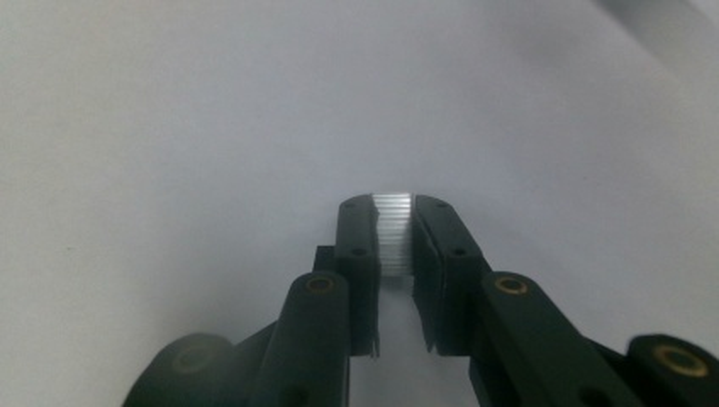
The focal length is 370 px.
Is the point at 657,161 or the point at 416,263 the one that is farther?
the point at 657,161

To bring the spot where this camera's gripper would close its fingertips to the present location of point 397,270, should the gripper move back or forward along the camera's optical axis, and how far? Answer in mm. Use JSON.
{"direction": "back", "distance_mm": 20}

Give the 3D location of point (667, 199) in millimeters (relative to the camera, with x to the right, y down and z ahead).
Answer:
(98, -1, 117)

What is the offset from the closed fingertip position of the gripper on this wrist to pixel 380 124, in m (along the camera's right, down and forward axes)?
(-0.001, -0.033, 0.014)

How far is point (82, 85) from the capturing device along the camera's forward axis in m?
0.133

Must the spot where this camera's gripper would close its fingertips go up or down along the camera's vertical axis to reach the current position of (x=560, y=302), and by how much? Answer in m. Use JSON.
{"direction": "down", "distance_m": 0.024}

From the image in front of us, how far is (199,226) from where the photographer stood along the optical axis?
12.1cm

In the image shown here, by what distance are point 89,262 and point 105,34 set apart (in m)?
0.085

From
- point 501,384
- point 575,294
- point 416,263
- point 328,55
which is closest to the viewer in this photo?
point 501,384

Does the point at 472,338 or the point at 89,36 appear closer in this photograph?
the point at 472,338

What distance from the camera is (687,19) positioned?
0.129 m

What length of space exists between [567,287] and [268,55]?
12.7 cm

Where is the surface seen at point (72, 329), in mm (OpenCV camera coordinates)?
(-90, 40, 115)

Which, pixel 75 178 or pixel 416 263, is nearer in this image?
pixel 416 263

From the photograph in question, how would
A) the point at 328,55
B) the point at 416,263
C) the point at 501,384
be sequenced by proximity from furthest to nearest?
the point at 328,55, the point at 416,263, the point at 501,384

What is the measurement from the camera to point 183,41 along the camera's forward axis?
5.35 inches

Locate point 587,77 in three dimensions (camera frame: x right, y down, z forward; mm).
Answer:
(79, -43, 126)

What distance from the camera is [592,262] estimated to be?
0.373 feet

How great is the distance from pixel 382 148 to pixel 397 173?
0.033 ft

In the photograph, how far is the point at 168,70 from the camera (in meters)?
0.134

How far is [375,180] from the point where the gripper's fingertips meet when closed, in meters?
0.017

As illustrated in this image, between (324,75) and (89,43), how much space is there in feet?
0.297

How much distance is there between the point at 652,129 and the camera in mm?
122

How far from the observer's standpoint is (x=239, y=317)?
114 mm

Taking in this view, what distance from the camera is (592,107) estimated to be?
0.407ft

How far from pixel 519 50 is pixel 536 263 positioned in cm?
7.5

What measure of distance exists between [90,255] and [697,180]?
0.650ft
